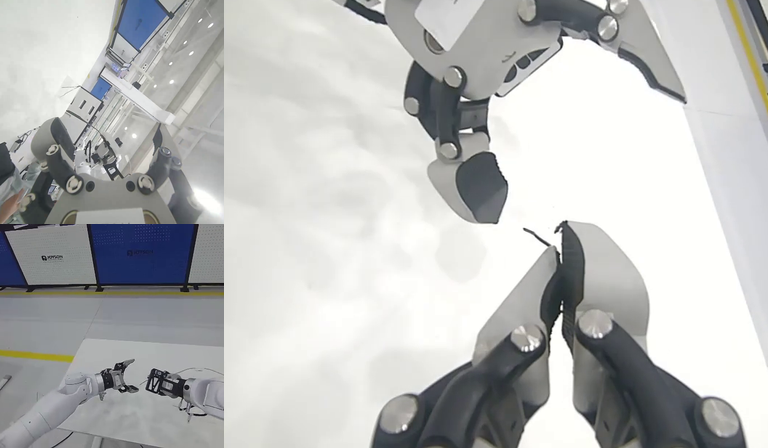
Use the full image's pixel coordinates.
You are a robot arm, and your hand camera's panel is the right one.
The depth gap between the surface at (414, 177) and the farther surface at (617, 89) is 135 mm.
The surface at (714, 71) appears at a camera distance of 1710 mm.
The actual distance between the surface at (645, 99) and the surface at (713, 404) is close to 521 mm.
